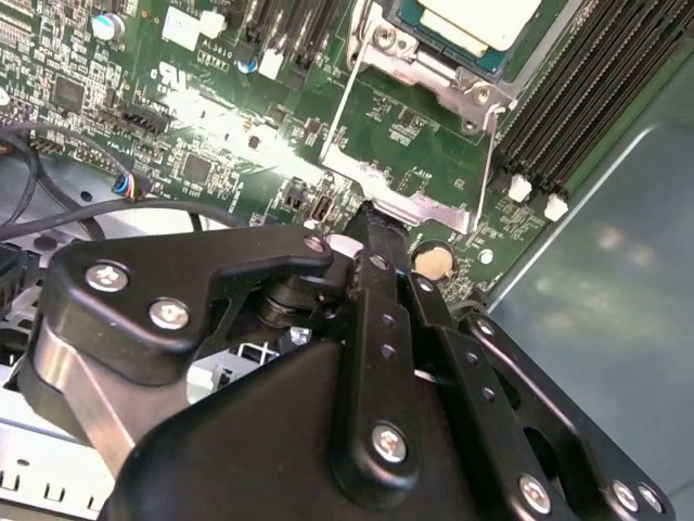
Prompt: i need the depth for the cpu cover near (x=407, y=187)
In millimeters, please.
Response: Around 201 millimeters

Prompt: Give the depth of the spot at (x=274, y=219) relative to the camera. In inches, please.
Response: Around 8.3 inches

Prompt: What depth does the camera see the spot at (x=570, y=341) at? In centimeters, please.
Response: Around 18.1 centimeters

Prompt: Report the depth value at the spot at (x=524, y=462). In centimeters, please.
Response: Around 7.0 centimeters

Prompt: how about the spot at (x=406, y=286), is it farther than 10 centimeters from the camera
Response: Yep

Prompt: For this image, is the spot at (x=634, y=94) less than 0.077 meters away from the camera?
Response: Nope

